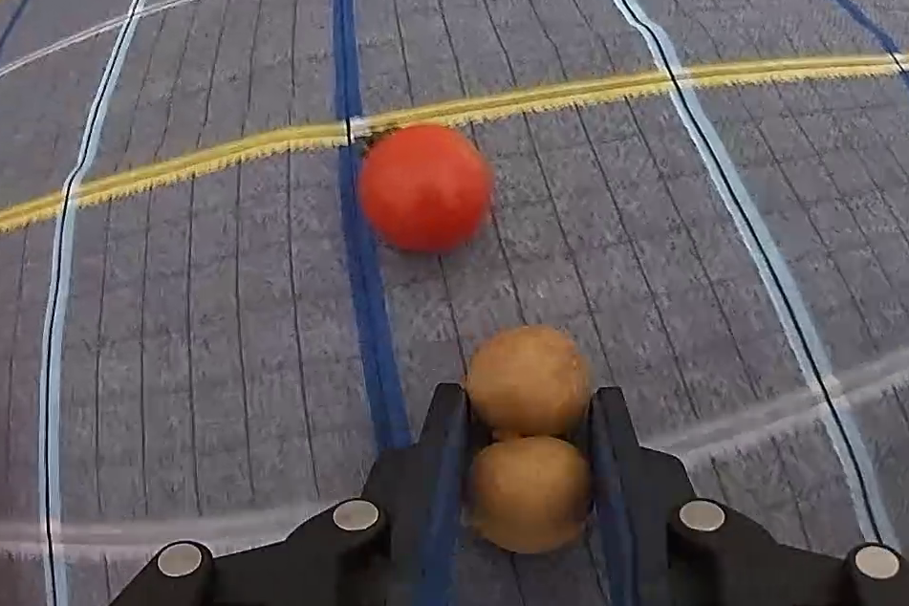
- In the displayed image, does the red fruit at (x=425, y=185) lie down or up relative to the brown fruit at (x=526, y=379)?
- Up.
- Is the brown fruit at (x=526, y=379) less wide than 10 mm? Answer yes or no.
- No.
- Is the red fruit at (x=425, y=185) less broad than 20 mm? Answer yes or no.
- No.
